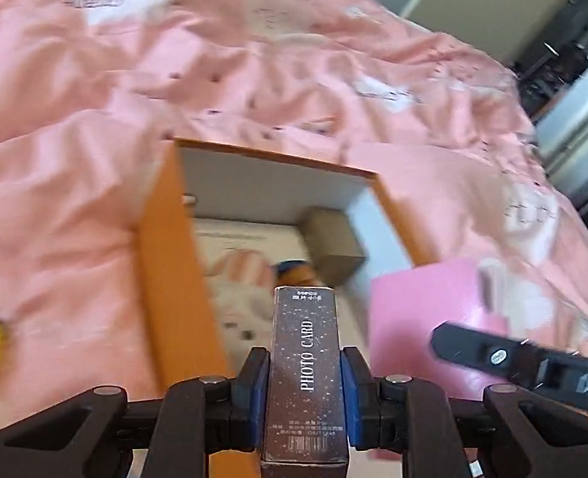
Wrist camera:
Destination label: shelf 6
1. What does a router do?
Forwards data between networks
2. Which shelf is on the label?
Shelf 6
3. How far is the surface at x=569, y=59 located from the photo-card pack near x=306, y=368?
Approx. 4.84 m.
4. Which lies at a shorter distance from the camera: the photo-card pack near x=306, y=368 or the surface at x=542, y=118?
The photo-card pack near x=306, y=368.
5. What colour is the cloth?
The cloth is mostly pink.
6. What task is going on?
The gripper seems to be moving a small pack into or out of an open box.
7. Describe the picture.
A gripper holds a small dark box in front of an open orange-sided box with a few items inside, on a rumpled patterned cloth.
